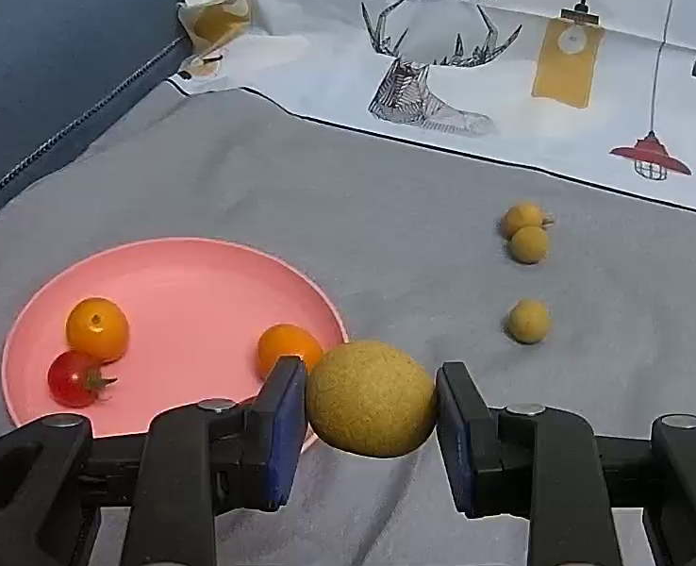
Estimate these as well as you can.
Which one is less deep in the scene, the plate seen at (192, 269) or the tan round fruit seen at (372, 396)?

The tan round fruit

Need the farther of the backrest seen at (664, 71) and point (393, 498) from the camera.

The backrest seen at (664, 71)

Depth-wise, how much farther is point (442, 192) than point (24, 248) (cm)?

11.0 cm

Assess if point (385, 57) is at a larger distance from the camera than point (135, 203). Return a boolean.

True

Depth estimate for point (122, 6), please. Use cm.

58.8 cm

